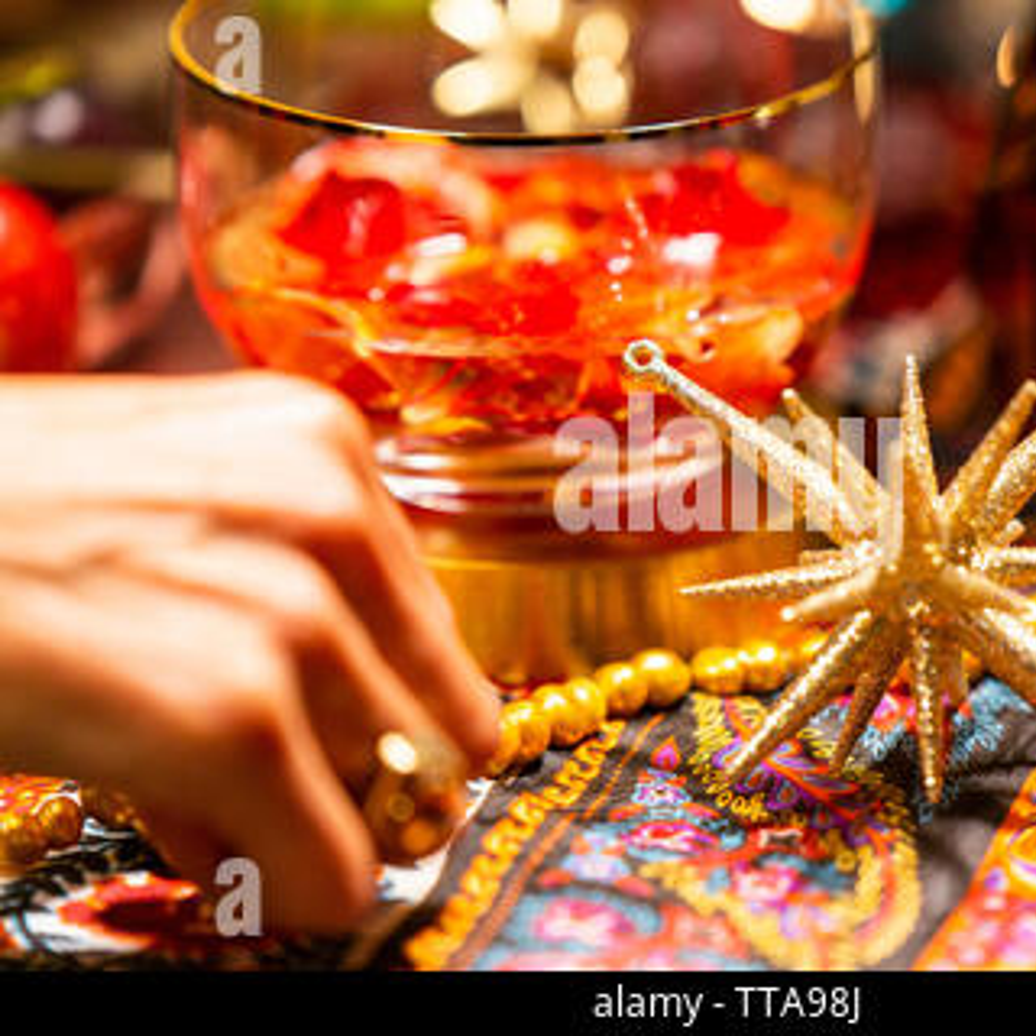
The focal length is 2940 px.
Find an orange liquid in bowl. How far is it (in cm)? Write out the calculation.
Location: (529, 283)
Edge pixels: (205, 289), (859, 270)
Size in the image = sqrt((859 - 205)^2 + (289 - 270)^2) = 654 px
True size: about 11.4 cm
Depth = focal length * true size / size in the image = 2940 * 11.4 / 654 = 51.2 cm
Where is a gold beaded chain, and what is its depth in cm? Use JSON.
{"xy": [723, 675], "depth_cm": 49.9}
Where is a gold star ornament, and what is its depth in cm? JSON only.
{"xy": [930, 584], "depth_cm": 45.0}
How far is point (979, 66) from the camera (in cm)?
67.1
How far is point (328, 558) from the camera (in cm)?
41.5
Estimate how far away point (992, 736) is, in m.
0.48
